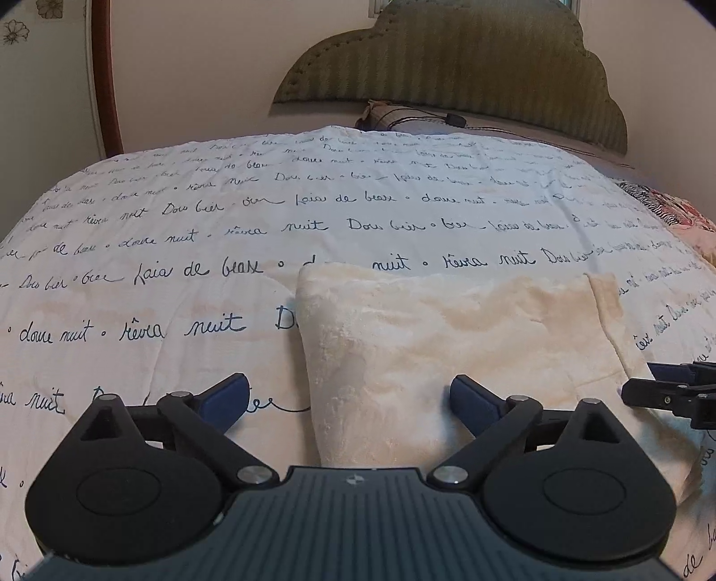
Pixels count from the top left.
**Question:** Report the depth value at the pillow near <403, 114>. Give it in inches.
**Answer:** 40.8 in, roughly.

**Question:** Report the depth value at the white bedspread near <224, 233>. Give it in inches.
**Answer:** 12.3 in, roughly.

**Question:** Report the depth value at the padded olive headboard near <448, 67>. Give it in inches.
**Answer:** 44.8 in, roughly.

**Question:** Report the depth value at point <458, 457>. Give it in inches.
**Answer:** 2.6 in, roughly.

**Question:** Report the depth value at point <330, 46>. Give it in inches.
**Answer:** 40.4 in, roughly.

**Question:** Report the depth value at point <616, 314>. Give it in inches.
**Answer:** 8.8 in, roughly.

